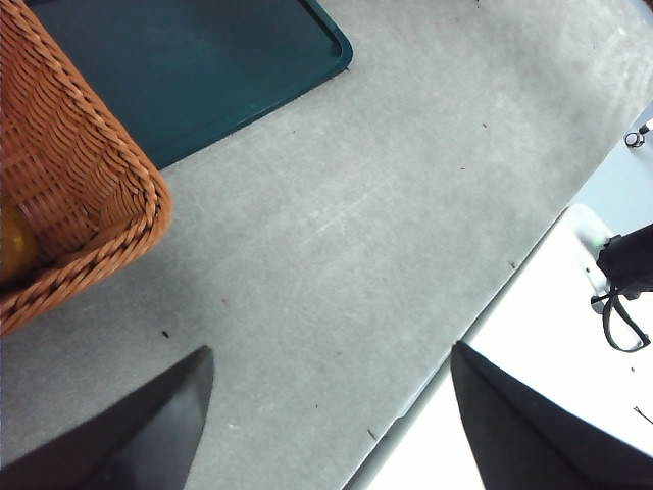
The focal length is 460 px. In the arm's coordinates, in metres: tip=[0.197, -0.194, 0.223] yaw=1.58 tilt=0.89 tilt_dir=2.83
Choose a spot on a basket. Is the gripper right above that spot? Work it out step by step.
Basket: at (82, 204)
Going straight down, the gripper lands at: (221, 429)
Error right in the picture ≈ -0.103 m
Error up in the picture ≈ 0.127 m
Picture right, in the arm's axes = (cos(yaw), sin(yaw)) = (cos(1.58), sin(1.58)) = (-0.009, 1.000)
Picture up, in the arm's axes = (-sin(yaw), cos(yaw)) = (-1.000, -0.009)
Move = error right × picture right + error up × picture up = -0.103 × (-0.009, 1.000) + 0.127 × (-1.000, -0.009) = (-0.126, -0.104) m
Goal = tip + move = (0.197, -0.194) + (-0.126, -0.104) = (0.071, -0.298) m
Length of the move = √((-0.126)² + (-0.104)²) = 0.163 m
Lined up (within 0.02 m)? 0.163 ≥ 0.02, so no
